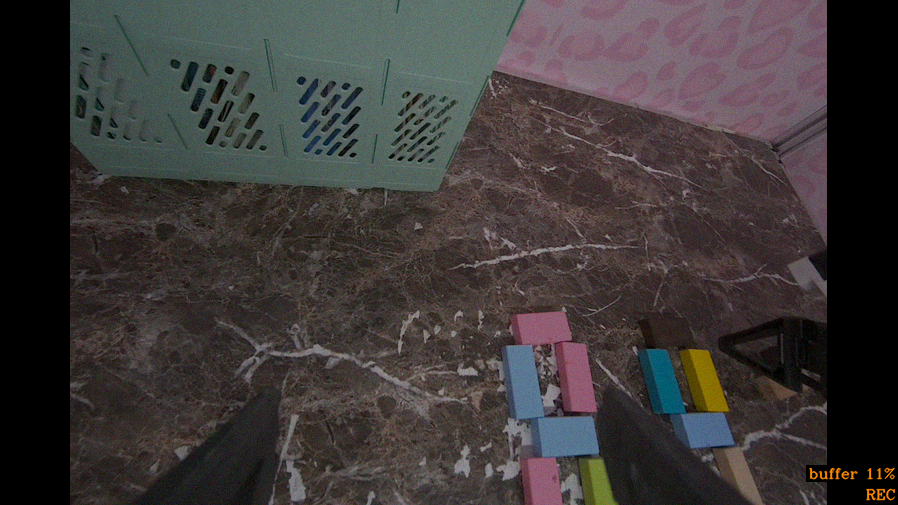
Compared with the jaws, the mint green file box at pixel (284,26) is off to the left.
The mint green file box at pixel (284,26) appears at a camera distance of 8.4 inches.
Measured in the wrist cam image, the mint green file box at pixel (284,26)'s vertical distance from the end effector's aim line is 3.7 inches up.
